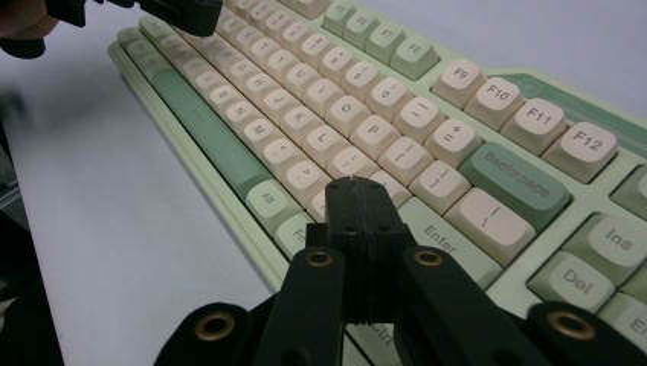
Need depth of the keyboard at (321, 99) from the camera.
Roughly 0.167 m

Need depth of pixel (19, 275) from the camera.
Roughly 0.419 m

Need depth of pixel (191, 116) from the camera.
Roughly 0.183 m

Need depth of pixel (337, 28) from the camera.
Roughly 0.193 m

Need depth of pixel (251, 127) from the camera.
Roughly 0.168 m

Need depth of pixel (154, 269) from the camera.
Roughly 0.168 m

